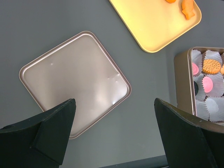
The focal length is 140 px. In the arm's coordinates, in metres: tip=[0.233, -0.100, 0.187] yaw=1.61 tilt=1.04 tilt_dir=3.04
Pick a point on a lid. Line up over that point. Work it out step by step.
Lid: pixel (73, 87)
Spot straight below the gripper: (99, 103)
Gap right in the picture ~ -0.058 m
Gap up in the picture ~ 0.035 m
Picture right, in the arm's axes = (cos(yaw), sin(yaw)) = (cos(1.61), sin(1.61)) = (-0.039, 0.999)
Picture up, in the arm's axes = (-sin(yaw), cos(yaw)) = (-0.999, -0.039)
Move = gap right * picture right + gap up * picture up = -0.058 * (-0.039, 0.999) + 0.035 * (-0.999, -0.039) = (-0.033, -0.059) m
Target = tip + move = (0.233, -0.100) + (-0.033, -0.059) = (0.200, -0.159) m
Distance to move = sqrt((-0.033)**2 + (-0.059)**2) = 0.068 m
Lined up already (within 0.02 m)? 0.068 >= 0.02, so no
